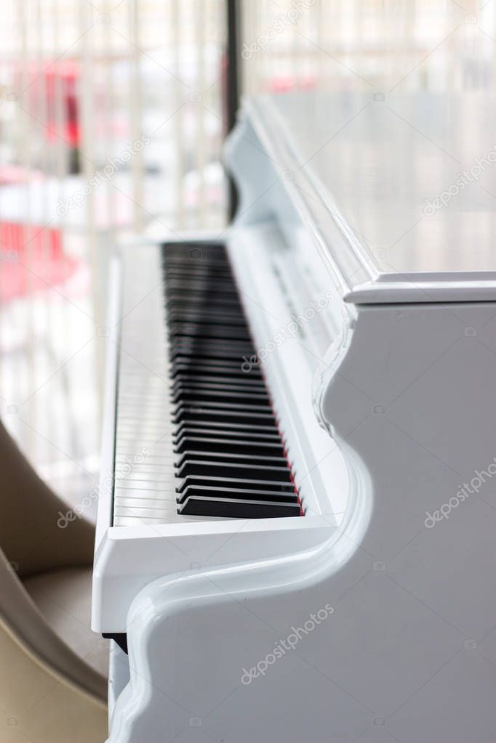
The camera sees the piano keyboard at a depth of one hundred forty-eight centimetres.
